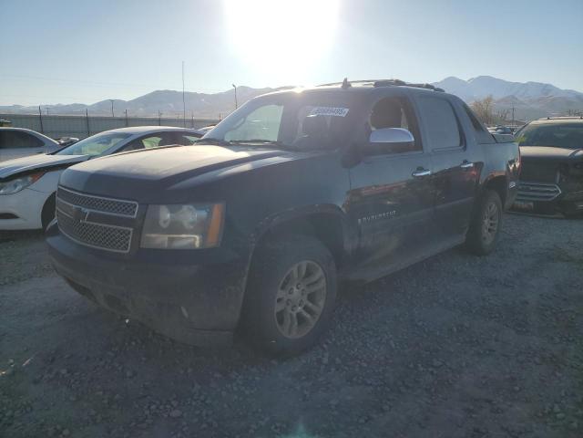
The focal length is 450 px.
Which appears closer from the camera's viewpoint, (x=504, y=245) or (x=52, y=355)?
(x=52, y=355)

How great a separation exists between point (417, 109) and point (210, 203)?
2.53m

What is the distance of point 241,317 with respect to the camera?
113 inches

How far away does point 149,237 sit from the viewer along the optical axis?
257cm

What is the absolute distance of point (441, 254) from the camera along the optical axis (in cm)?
561

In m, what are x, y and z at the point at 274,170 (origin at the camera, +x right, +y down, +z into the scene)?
(-0.11, -0.32, 2.91)

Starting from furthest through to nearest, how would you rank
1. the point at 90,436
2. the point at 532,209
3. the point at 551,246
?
the point at 532,209 → the point at 551,246 → the point at 90,436

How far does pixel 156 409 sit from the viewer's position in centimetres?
254

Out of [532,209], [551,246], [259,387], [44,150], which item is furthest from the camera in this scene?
[44,150]

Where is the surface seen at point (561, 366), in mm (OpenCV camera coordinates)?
(1835, 1000, 3055)

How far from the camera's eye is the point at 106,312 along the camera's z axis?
3.70 metres

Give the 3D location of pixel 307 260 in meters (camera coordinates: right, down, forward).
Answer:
(0.11, 0.28, 3.01)

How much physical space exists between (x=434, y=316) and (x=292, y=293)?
151cm

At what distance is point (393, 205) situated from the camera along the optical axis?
3.72m

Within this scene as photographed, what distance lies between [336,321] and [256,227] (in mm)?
1393

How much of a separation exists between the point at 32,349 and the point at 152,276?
138 centimetres

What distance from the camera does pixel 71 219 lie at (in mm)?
3018

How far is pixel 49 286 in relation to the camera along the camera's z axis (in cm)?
437

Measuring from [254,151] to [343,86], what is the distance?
1159 mm

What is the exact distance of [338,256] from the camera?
3.37 meters

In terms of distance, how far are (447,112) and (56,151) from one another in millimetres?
5954

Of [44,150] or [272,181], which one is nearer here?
[272,181]

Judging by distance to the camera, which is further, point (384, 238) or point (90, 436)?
point (384, 238)
